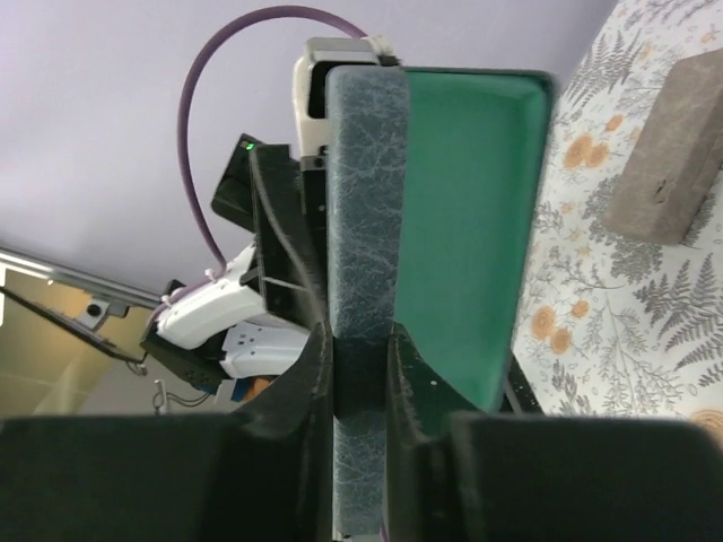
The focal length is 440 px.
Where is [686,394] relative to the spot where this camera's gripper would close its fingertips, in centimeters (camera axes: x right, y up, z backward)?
(23.8, -6.8, -17.4)

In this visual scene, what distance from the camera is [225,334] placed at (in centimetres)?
56.8

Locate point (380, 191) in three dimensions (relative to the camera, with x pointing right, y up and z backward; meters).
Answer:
(0.003, 0.020, -0.103)

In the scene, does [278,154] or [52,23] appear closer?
[278,154]

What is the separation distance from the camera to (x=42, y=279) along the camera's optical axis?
833 millimetres

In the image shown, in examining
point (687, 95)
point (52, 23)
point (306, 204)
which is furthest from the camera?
point (52, 23)

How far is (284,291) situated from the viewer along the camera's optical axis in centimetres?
26.3

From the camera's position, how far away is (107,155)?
0.723 meters

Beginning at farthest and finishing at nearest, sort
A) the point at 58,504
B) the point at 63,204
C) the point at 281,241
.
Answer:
the point at 63,204 > the point at 281,241 > the point at 58,504

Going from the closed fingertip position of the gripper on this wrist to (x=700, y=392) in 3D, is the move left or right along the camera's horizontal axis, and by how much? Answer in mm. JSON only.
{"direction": "right", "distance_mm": 242}

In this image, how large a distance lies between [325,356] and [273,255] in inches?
6.29

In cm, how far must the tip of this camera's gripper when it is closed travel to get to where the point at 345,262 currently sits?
4.6

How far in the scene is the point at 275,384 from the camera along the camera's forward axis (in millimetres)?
91

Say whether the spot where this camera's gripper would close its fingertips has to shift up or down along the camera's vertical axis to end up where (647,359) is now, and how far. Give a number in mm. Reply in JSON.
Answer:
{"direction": "down", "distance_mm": 50}

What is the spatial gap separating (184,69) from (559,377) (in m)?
0.665

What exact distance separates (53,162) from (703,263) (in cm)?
88.7

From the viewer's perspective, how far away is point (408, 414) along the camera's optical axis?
0.073 m

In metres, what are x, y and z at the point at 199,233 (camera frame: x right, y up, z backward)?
(-0.304, 0.078, -0.806)

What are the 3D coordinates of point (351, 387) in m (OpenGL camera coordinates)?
(-0.004, -0.031, -0.122)

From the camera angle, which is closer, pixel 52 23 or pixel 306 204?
pixel 306 204

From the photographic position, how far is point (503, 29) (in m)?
0.657

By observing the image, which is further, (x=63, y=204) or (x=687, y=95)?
(x=63, y=204)

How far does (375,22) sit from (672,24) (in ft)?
1.232

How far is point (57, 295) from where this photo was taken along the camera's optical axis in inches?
33.84

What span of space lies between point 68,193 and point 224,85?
0.339 meters

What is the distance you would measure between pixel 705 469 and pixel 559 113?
678mm

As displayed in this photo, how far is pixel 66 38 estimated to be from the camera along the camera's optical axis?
2.073ft
